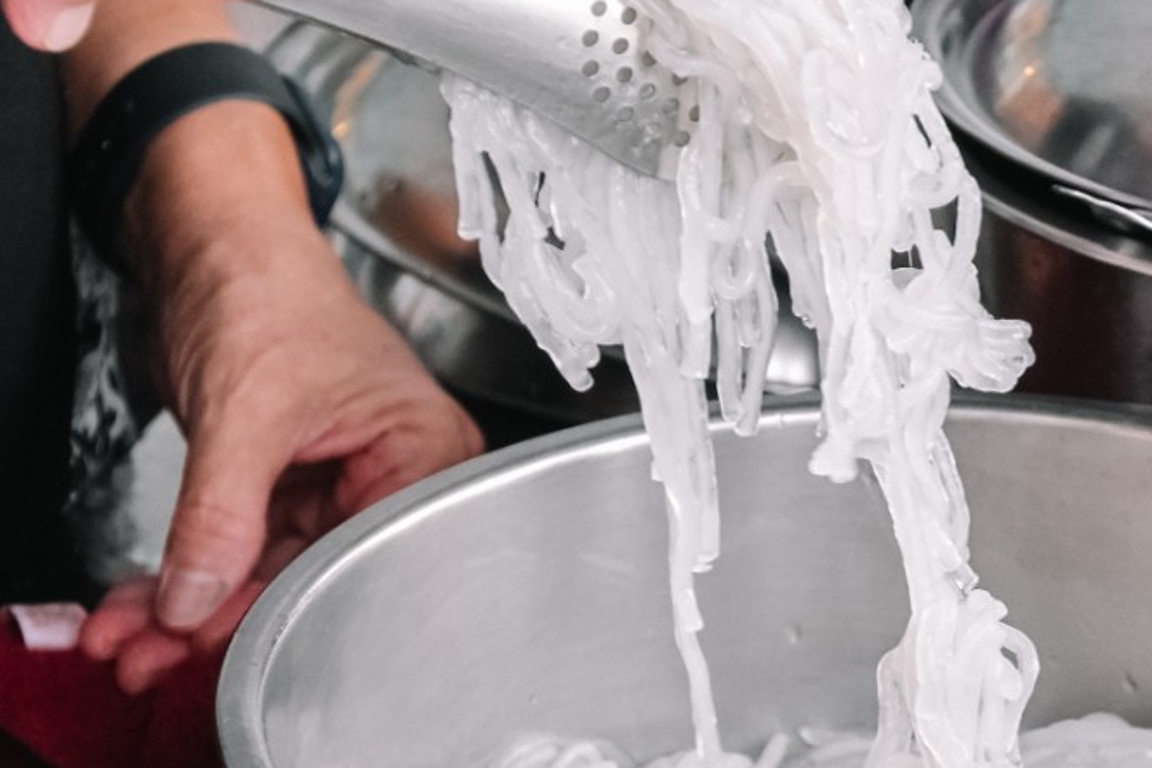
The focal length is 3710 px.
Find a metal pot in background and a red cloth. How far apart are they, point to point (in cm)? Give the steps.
Metal pot in background: at (436, 252), depth ~ 100.7 cm
Red cloth: at (98, 718), depth ~ 91.6 cm
Difference in the image plane ~ 14.4 cm
Depth difference = 100.7 - 91.6 = 9.1 cm
Distance = sqrt(difference in the image plane**2 + depth difference**2) = sqrt(14.4**2 + 9.1**2) = 17.0 cm
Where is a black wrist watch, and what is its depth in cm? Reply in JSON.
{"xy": [174, 101], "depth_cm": 103.4}
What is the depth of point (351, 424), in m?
0.972
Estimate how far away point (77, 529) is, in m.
1.018
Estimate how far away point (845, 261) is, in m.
0.811
